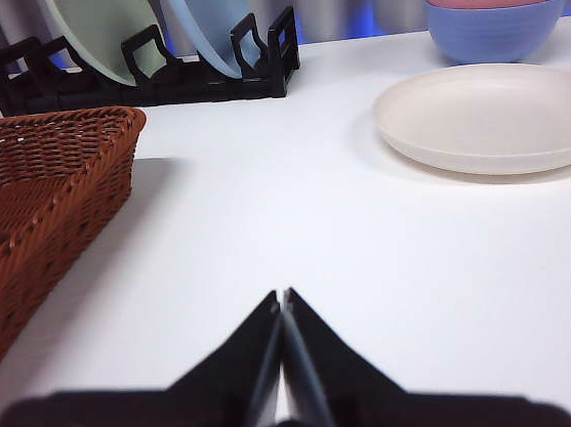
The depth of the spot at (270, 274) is 0.300 meters.
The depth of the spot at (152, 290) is 0.304 meters.
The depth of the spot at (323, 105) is 0.530 meters.
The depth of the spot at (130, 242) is 0.354 meters.
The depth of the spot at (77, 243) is 0.330 meters.
